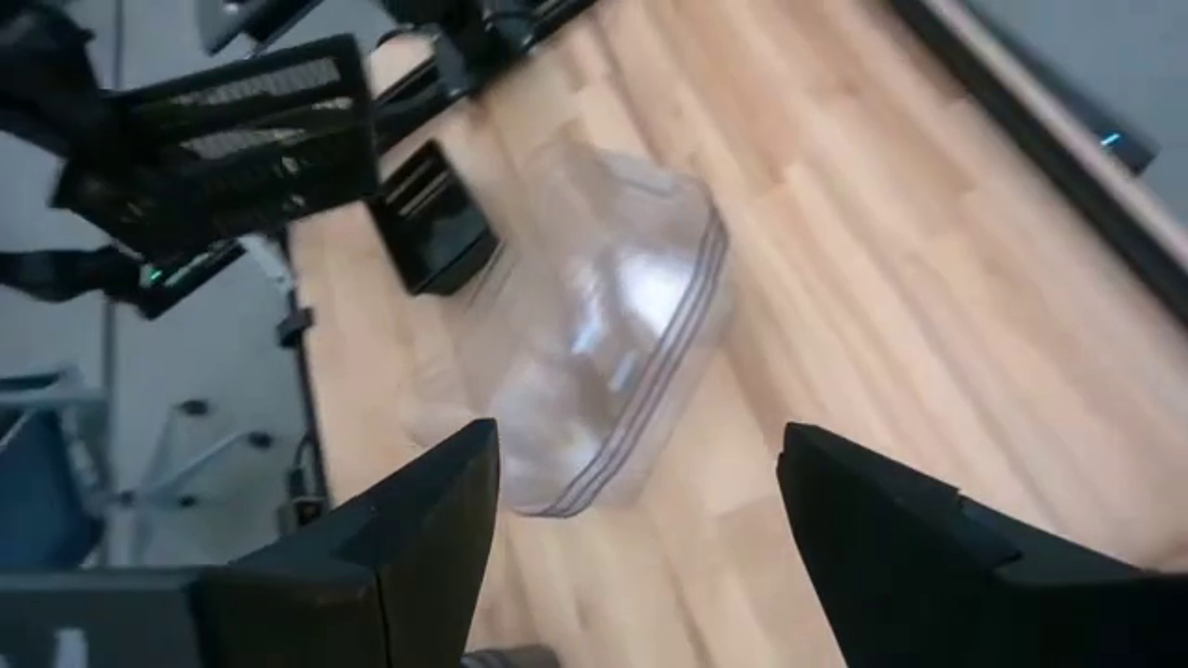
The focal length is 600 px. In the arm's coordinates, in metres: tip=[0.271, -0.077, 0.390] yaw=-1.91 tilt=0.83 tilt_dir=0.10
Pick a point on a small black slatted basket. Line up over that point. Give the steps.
Small black slatted basket: pixel (249, 130)
Going straight down, the gripper lands at: (829, 539)
Error right in the picture ≈ -0.250 m
Error up in the picture ≈ 0.207 m
Picture right, in the arm's axes = (cos(yaw), sin(yaw)) = (cos(-1.91), sin(-1.91)) = (-0.333, -0.943)
Picture up, in the arm's axes = (-sin(yaw), cos(yaw)) = (0.943, -0.333)
Move = error right * picture right + error up * picture up = -0.250 * (-0.333, -0.943) + 0.207 * (0.943, -0.333) = (0.278, 0.167) m
New position = tip + move = (0.271, -0.077) + (0.278, 0.167) = (0.549, 0.090) m
Length of the move = sqrt(0.278^2 + 0.167^2) = 0.324 m
Lined up to begin with (within 0.02 m)? 0.324 >= 0.02, so no
